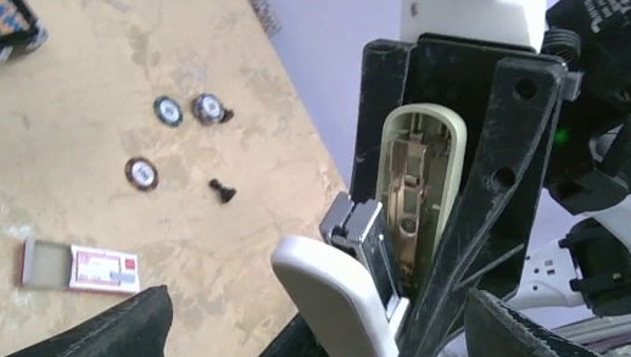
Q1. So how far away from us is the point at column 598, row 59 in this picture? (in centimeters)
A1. 24.6 centimetres from the camera.

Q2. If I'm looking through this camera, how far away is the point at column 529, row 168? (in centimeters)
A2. Roughly 20.0 centimetres from the viewpoint.

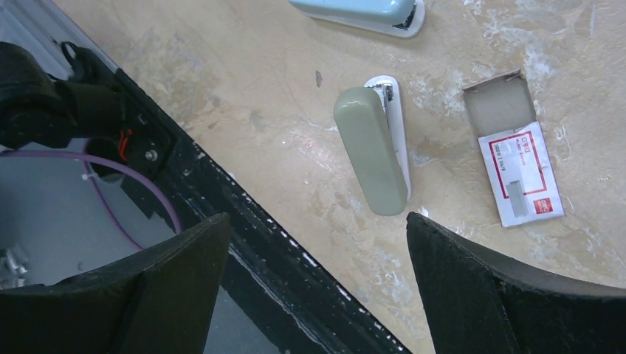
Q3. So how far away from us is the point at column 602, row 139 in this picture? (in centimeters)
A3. 21.1 centimetres from the camera.

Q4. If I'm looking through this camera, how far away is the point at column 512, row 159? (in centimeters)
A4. Roughly 22.4 centimetres from the viewpoint.

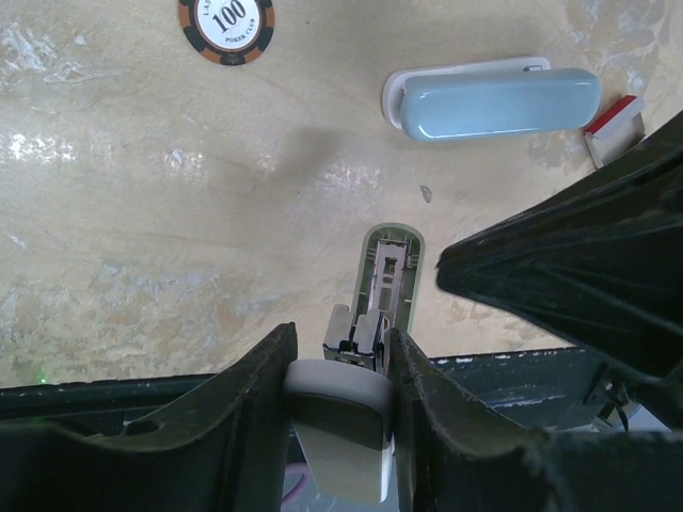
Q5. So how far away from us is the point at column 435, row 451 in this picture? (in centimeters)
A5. 6.2 centimetres from the camera.

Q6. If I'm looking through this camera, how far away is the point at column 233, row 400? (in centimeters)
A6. Roughly 8.6 centimetres from the viewpoint.

